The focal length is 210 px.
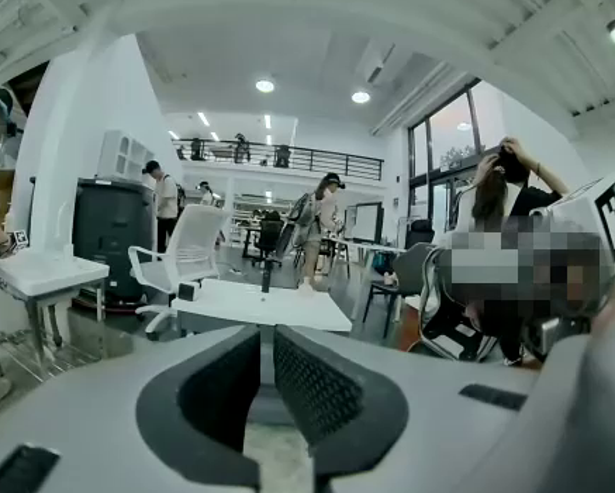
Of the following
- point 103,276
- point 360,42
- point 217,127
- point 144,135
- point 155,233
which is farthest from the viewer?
point 217,127

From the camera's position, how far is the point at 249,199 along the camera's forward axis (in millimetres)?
6114

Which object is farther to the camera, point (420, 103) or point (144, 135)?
point (420, 103)

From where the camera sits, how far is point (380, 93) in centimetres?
520.2

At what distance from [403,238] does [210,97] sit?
23.159 feet

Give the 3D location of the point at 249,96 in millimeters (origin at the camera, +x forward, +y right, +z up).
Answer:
(5251, -1578, 4471)

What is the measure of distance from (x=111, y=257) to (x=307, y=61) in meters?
5.788

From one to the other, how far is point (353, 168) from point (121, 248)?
681.9 centimetres

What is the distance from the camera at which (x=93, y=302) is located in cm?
111.0

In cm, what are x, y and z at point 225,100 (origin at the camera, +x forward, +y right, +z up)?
(522.8, -234.3, 442.9)

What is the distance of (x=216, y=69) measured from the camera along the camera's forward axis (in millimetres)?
4054

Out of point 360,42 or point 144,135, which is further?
point 360,42

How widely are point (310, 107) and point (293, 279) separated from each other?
541.2 cm

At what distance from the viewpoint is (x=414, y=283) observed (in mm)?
1675

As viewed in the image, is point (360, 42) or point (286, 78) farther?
point (286, 78)

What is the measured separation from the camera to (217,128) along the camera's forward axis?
5.853 metres

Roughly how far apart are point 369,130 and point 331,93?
2040 millimetres

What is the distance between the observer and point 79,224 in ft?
3.438

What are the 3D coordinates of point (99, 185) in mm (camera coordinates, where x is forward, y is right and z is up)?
(1058, -1503, 418)

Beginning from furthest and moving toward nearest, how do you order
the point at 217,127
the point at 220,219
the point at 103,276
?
the point at 217,127 > the point at 220,219 > the point at 103,276

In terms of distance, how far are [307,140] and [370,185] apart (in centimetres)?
252.8

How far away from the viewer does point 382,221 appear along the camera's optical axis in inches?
92.28

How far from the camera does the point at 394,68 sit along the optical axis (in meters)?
4.169
